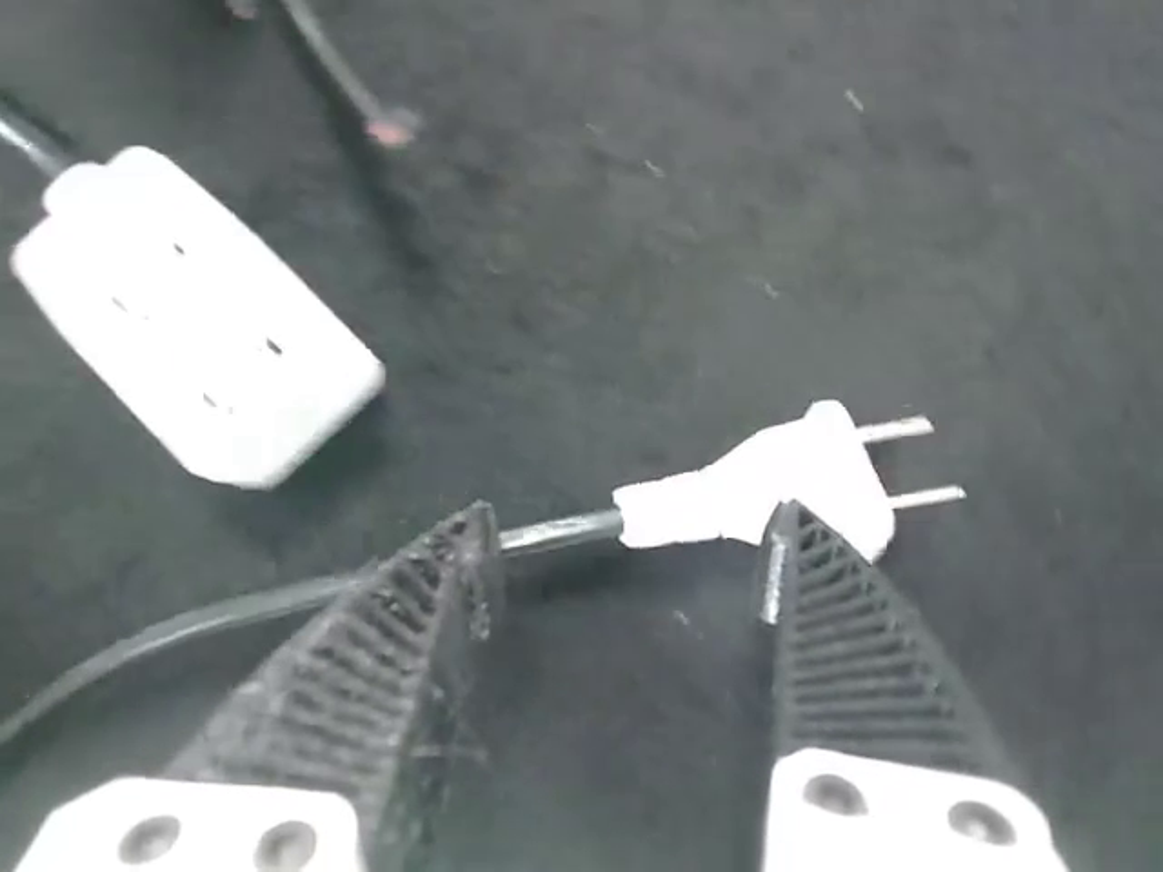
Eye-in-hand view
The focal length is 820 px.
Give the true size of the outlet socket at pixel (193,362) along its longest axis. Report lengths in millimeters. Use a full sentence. The overall length of the outlet socket at pixel (193,362) works out to 60 mm.
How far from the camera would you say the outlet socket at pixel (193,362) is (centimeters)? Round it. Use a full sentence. Measured from the camera, the outlet socket at pixel (193,362) is 12 cm away.
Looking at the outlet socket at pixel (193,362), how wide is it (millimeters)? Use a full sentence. The outlet socket at pixel (193,362) is approximately 31 mm in width.
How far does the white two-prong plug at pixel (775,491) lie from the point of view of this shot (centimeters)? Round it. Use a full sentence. The white two-prong plug at pixel (775,491) lies at roughly 13 cm from the camera.
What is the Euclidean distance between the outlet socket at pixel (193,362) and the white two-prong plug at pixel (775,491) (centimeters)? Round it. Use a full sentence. The distance of the outlet socket at pixel (193,362) from the white two-prong plug at pixel (775,491) is about 9 cm.
